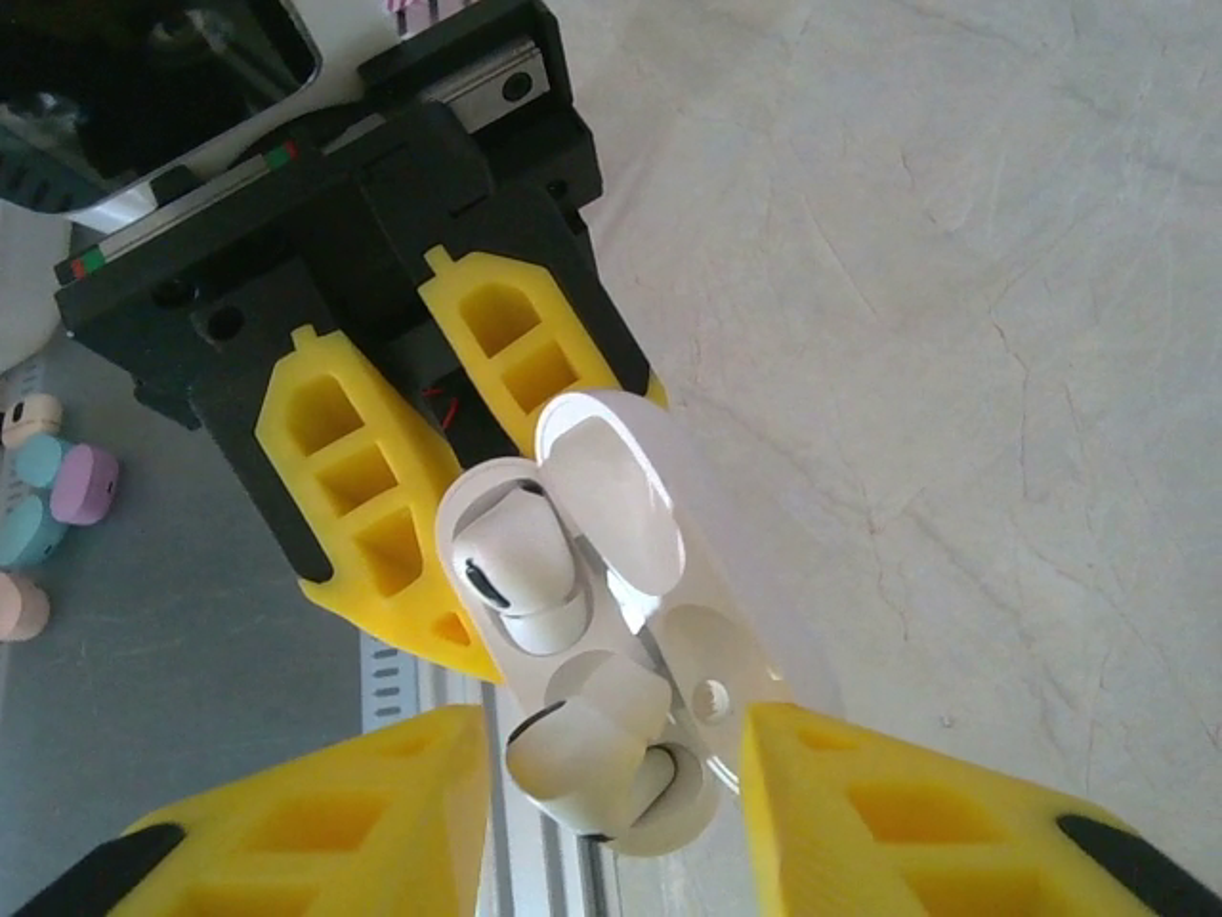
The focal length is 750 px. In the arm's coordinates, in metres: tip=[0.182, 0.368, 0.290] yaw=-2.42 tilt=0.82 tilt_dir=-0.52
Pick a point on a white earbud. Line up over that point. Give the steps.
White earbud: at (583, 755)
Spot straight below the gripper: (621, 742)
Error right in the picture ~ -0.004 m
Error up in the picture ~ -0.002 m
Picture right, in the arm's axes = (cos(yaw), sin(yaw)) = (cos(-2.42), sin(-2.42)) = (-0.751, -0.661)
Picture up, in the arm's axes = (-sin(yaw), cos(yaw)) = (0.661, -0.751)
Move = error right * picture right + error up * picture up = -0.004 * (-0.751, -0.661) + (-0.002) * (0.661, -0.751) = (0.002, 0.004) m
New position = tip + move = (0.182, 0.368) + (0.002, 0.004) = (0.184, 0.372) m
Distance to move = sqrt(0.002**2 + 0.004**2) = 0.004 m
Lined up before moving (within 0.02 m)? 0.004 < 0.02, so yes
